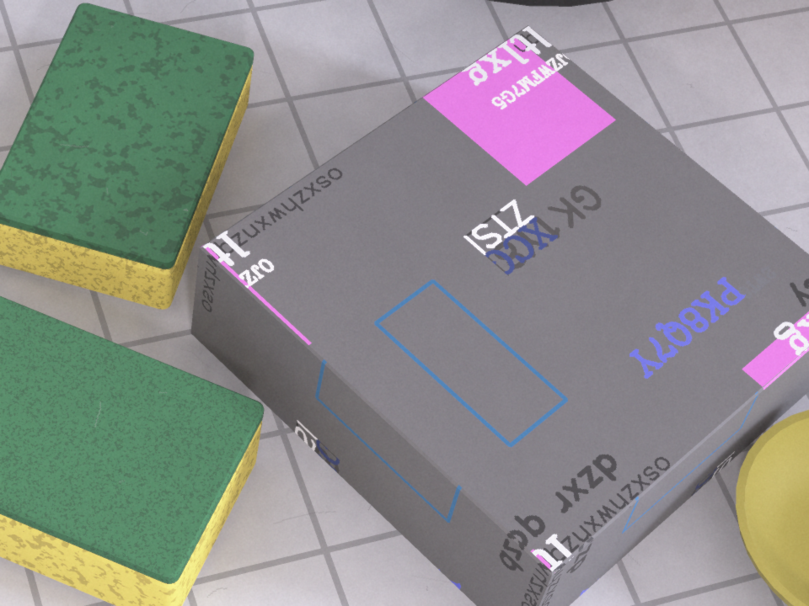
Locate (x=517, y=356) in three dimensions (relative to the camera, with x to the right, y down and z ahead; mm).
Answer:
(37, 17, 680)

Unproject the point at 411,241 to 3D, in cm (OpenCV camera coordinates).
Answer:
(0.2, -2.0, 70.1)

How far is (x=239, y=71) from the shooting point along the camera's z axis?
30.00 inches

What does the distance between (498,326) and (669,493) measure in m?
0.079

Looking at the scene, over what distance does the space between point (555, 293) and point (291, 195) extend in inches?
3.74

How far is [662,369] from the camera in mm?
685

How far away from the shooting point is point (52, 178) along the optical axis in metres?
0.722

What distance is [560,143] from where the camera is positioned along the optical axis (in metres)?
0.736

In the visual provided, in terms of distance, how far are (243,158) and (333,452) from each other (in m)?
0.136

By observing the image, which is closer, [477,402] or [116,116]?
[477,402]

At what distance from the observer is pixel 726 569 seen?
2.314 feet

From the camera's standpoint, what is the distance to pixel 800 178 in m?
0.811

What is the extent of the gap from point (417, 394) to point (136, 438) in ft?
0.296

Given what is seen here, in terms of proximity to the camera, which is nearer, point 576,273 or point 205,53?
point 576,273

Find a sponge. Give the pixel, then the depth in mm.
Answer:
(121, 155), 732 mm

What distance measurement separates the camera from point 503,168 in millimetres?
725

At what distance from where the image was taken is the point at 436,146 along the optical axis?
727mm
